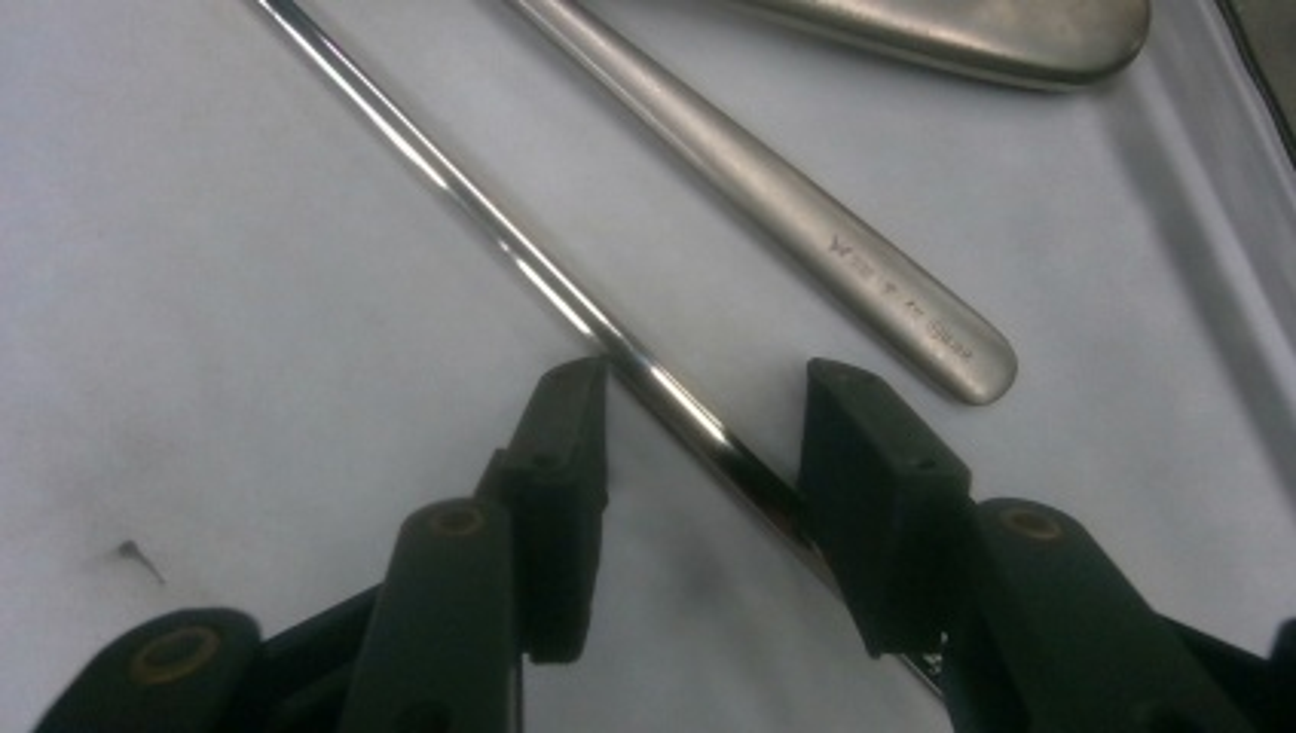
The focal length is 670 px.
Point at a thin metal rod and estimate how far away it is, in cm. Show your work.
Pixel: (887, 291)
Edge pixels: (744, 211), (785, 162)
Size in the image = sqrt((785 - 744)^2 + (211 - 162)^2) = 64 px
True size ≈ 1.0 cm
Distance from the camera = focal length * true size / size in the image = 670 * 1.0 / 64 = 10.5 cm
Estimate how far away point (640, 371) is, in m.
0.11
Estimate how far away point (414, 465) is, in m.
0.11
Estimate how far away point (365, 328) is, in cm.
10.7
